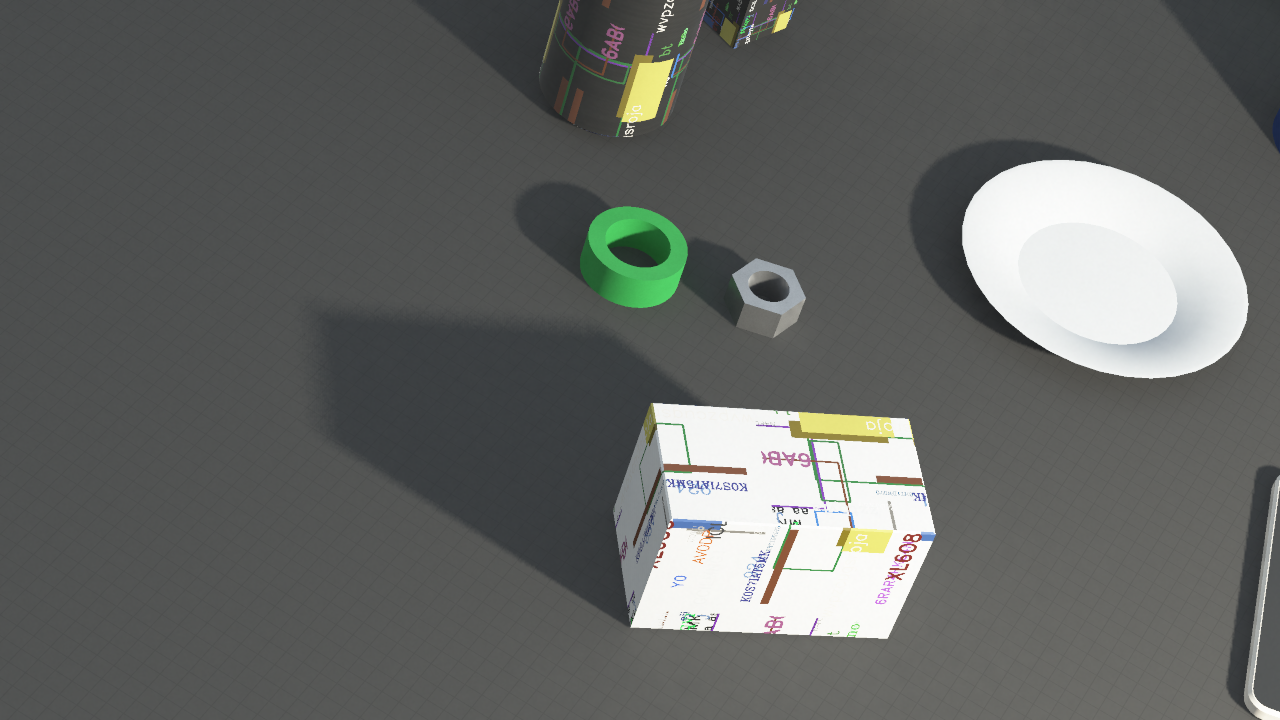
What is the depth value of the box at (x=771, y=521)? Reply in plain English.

Somewhere near 137 cm.

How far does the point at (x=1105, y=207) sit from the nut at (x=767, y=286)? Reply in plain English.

My estimate is 20 cm.

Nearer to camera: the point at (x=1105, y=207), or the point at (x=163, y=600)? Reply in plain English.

The point at (x=163, y=600), it seems.

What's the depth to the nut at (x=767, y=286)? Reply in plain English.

The nut at (x=767, y=286) sits about 156 cm away.

